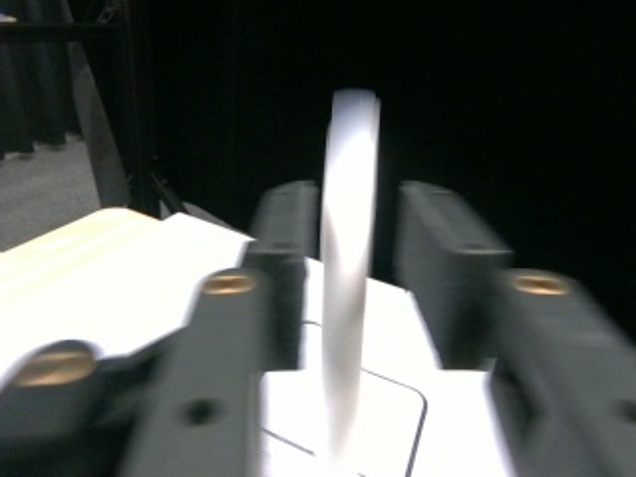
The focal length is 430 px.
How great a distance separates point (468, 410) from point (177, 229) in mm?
308

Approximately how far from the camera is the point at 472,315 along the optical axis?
83 millimetres

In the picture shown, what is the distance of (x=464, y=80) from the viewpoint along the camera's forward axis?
781mm

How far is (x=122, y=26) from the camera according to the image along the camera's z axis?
3.662ft

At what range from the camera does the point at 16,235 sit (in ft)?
4.86

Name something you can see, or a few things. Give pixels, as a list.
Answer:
- white stick [348,269]

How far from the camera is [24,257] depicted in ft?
1.29

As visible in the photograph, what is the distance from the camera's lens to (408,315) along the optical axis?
1.167 feet

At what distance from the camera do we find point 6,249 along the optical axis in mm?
1406

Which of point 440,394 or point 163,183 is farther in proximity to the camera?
point 163,183

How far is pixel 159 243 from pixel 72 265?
3.08 inches

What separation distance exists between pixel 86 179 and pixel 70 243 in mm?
1719

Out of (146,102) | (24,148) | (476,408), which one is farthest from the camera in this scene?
(24,148)

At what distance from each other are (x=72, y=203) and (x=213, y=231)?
1556mm

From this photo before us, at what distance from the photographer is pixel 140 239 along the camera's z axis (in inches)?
16.19

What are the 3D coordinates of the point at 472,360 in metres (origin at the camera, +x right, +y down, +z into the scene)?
(0.031, 0.025, 0.087)

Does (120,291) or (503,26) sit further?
(503,26)

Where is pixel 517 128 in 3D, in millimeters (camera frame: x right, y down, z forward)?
(356, -197, 758)
